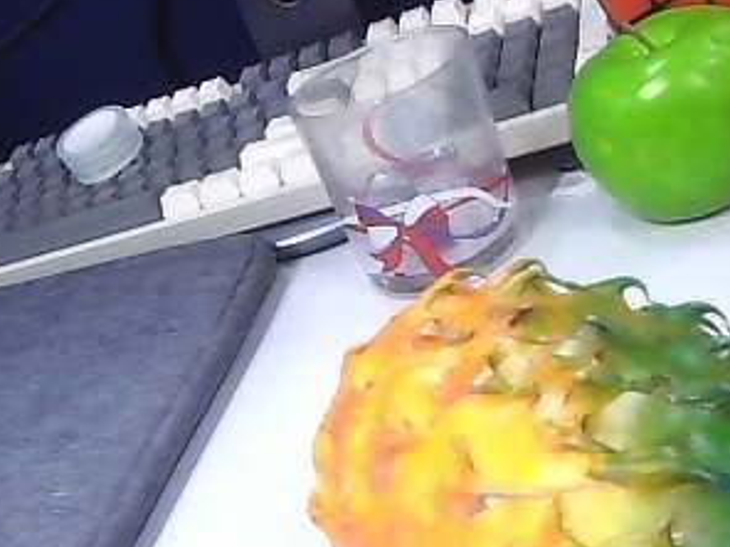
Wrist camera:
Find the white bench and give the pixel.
No white bench in view, so I can't say.
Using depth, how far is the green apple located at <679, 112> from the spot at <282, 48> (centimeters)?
30.1 centimeters or so.
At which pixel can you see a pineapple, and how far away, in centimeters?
<588, 526>, 20.3 centimeters
